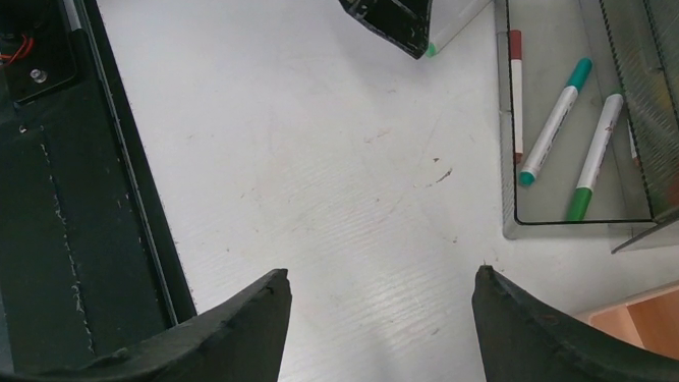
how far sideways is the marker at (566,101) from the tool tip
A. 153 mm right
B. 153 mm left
A
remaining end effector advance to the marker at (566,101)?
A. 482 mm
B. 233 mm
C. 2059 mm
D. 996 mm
B
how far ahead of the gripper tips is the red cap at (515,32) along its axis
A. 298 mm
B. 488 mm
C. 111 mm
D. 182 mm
A
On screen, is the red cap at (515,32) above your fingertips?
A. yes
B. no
A
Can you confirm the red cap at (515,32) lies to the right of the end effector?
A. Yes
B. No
A
